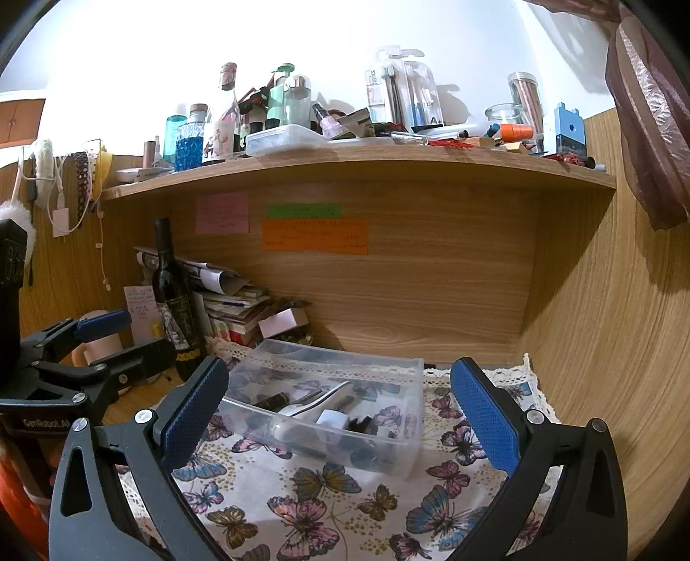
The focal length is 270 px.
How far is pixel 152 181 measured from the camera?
28.2 centimetres

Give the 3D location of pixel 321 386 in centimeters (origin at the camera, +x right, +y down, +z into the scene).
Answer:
(-2.9, 16.5, 42.0)

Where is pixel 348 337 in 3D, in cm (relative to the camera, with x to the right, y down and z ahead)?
(2.0, 10.2, 52.2)

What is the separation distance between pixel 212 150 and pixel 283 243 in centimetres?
24.1

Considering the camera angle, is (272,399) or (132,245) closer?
(272,399)

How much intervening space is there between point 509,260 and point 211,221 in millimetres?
598

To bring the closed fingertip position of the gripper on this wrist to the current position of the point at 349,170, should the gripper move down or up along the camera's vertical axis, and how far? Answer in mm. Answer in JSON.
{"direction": "up", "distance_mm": 172}

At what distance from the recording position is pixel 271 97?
1.143 feet

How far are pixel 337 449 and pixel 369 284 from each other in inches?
11.71

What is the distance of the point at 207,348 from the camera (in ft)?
1.47

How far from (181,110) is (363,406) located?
1.990 feet

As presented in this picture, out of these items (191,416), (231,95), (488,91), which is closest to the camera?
(191,416)

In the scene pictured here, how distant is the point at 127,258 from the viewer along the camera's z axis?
0.41 meters

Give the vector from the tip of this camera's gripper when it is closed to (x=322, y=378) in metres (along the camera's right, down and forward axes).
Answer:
(-0.028, 0.123, 0.313)

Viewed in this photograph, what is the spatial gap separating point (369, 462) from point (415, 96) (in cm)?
51.3

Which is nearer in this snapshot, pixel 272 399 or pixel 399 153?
pixel 399 153

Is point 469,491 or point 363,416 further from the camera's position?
point 363,416

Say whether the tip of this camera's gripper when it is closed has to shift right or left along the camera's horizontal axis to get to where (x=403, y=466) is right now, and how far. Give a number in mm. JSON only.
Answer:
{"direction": "right", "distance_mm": 70}

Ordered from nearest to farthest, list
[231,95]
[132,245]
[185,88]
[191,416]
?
[191,416] < [231,95] < [132,245] < [185,88]

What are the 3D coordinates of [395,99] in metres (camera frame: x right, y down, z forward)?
(0.089, -0.293, 0.338)

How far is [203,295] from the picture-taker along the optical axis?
447mm

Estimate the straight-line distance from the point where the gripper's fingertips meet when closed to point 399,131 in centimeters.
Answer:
21.8

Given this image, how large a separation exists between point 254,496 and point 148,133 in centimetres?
86.4

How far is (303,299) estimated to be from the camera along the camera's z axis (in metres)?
0.52

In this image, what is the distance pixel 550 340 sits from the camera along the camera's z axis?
307 mm

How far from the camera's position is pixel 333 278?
1.624ft

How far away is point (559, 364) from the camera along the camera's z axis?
272 millimetres
